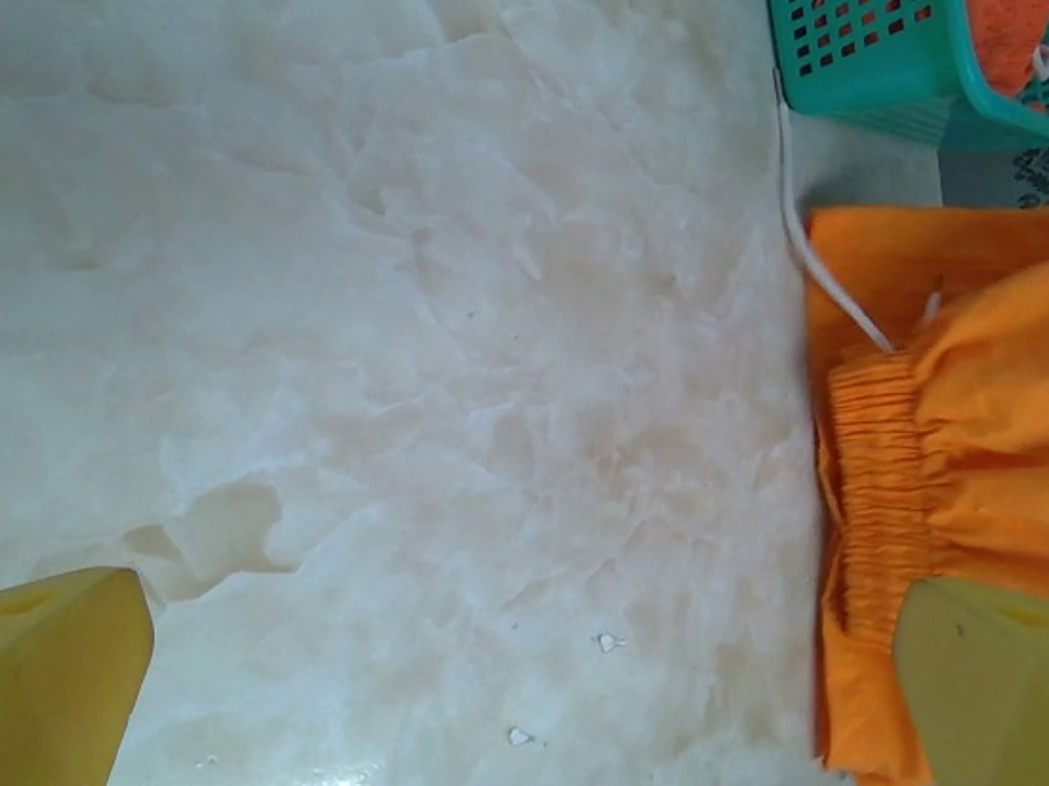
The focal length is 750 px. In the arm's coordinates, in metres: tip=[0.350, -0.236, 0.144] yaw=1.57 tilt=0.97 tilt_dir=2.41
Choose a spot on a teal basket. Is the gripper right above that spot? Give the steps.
Teal basket: pixel (874, 44)
Spot straight below the gripper: (160, 549)
Error right in the image ≈ 0.293 m
Error up in the image ≈ 0.235 m
Image right, in the arm's axes = (cos(yaw), sin(yaw)) = (cos(1.57), sin(1.57)) = (0.001, 1.000)
Image up, in the arm's axes = (-sin(yaw), cos(yaw)) = (-1.000, 0.001)
Move = error right · image right + error up · image up = 0.293 · (0.001, 1.000) + 0.235 · (-1.000, 0.001) = (-0.235, 0.293) m
Target = tip + move = (0.350, -0.236) + (-0.235, 0.293) = (0.115, 0.057) m
Length of the move = √((-0.235)² + 0.293²) = 0.376 m
Lined up (within 0.02 m)? 0.376 ≥ 0.02, so no
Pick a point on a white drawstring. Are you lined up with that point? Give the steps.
White drawstring: pixel (792, 226)
Spot straight below the gripper: (160, 549)
Error right in the image ≈ 0.316 m
Error up in the image ≈ 0.160 m
Image right, in the arm's axes = (cos(yaw), sin(yaw)) = (cos(1.57), sin(1.57)) = (0.001, 1.000)
Image up, in the arm's axes = (-sin(yaw), cos(yaw)) = (-1.000, 0.001)
Move = error right · image right + error up · image up = 0.316 · (0.001, 1.000) + 0.160 · (-1.000, 0.001) = (-0.160, 0.316) m
Target = tip + move = (0.350, -0.236) + (-0.160, 0.316) = (0.190, 0.080) m
Length of the move = √((-0.160)² + 0.316²) = 0.354 m
Lined up (within 0.02 m)? 0.354 ≥ 0.02, so no
